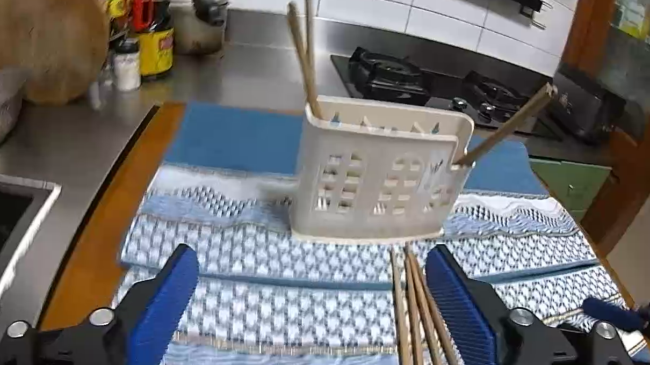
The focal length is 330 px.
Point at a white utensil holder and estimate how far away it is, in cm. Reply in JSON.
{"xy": [378, 172], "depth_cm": 31.1}
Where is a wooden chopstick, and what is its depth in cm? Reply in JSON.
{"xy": [405, 358], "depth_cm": 24.6}
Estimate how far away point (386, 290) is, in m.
0.316
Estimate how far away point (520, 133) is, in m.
0.841
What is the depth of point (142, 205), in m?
0.348
